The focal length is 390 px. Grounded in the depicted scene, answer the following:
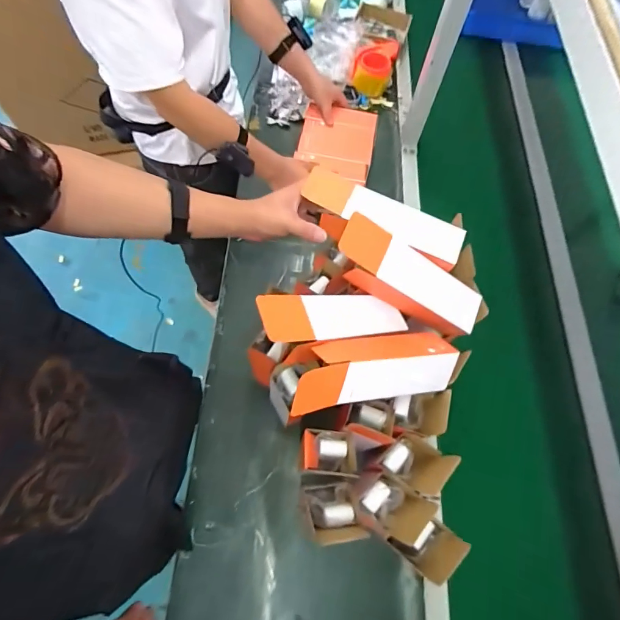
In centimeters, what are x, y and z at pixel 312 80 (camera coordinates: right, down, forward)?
(0.7, -54.4, 92.8)

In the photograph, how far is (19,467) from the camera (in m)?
0.255

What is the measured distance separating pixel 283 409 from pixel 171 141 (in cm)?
62.3

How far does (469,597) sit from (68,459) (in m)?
1.008

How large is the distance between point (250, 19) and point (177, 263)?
100.5cm

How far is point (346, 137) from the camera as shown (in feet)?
3.122

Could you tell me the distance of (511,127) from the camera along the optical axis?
1.082 meters

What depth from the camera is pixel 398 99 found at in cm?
110.1

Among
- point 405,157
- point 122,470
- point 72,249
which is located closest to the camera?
point 122,470

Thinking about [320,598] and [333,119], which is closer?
[320,598]

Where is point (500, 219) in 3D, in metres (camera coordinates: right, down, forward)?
(0.528, -0.252, 1.087)

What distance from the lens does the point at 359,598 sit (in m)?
0.639

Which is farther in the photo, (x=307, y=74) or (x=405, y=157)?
(x=405, y=157)

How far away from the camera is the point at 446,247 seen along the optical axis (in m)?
0.557

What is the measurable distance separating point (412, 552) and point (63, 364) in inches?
18.96

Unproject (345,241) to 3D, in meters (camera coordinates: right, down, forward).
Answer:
(0.045, -0.088, 0.501)

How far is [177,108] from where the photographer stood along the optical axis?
656 millimetres

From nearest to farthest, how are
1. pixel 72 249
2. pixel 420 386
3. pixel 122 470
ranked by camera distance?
1. pixel 122 470
2. pixel 420 386
3. pixel 72 249

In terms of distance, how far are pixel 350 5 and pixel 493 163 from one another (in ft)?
2.380

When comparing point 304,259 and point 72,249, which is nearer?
point 304,259

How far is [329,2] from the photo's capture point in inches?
48.57

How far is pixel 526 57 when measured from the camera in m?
1.161

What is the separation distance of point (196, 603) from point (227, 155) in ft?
2.427
